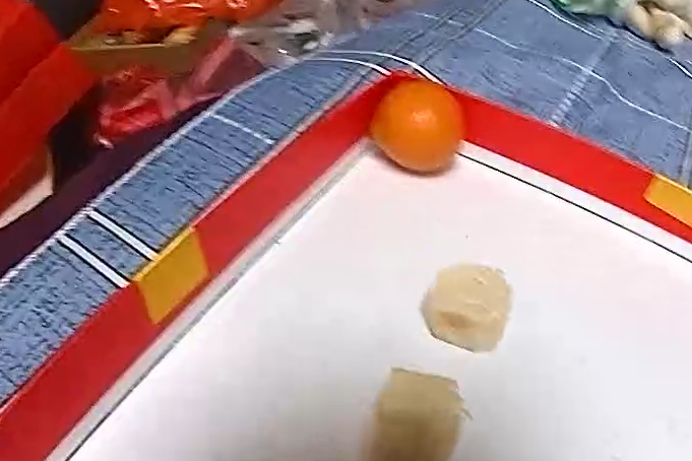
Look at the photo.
**If the image is covered over from the top downward, is the orange near (418,125) hidden before the pale fruit chunk near (468,299)?**
yes

**Mirror this picture across its horizontal midline: is the pale fruit chunk near (468,299) now left or right of centre?**
right

